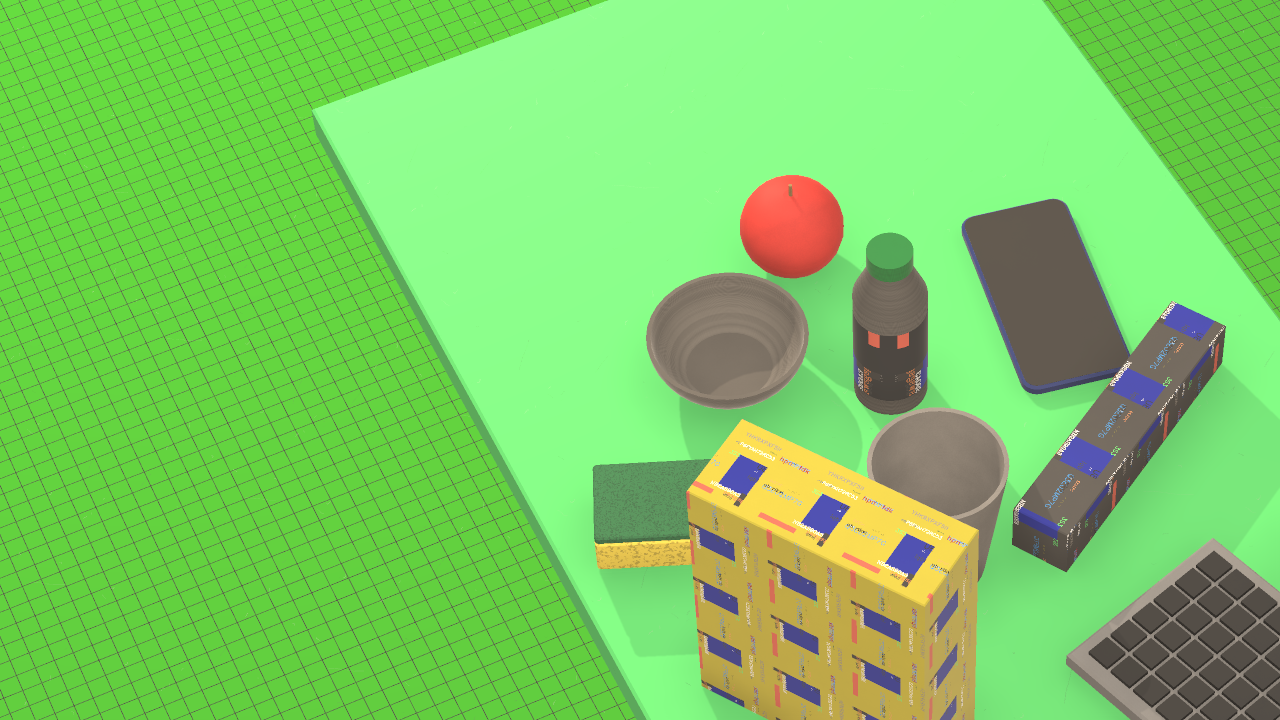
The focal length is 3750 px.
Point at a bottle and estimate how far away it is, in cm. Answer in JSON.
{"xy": [890, 328], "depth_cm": 238.4}
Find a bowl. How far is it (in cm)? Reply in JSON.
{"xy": [727, 340], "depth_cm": 249.6}
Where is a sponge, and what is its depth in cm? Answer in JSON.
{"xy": [643, 513], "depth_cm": 237.3}
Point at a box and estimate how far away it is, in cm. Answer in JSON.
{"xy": [828, 589], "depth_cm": 215.8}
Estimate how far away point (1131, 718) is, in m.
2.294
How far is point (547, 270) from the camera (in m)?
2.547
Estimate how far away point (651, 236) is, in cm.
256.1
